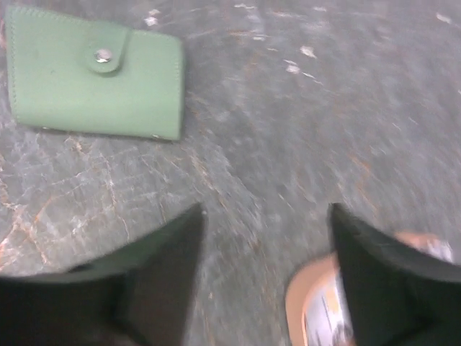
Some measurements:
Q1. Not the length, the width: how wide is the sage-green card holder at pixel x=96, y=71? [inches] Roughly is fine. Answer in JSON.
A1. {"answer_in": 3}

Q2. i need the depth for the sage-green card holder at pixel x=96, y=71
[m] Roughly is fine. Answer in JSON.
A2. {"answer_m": 0.21}

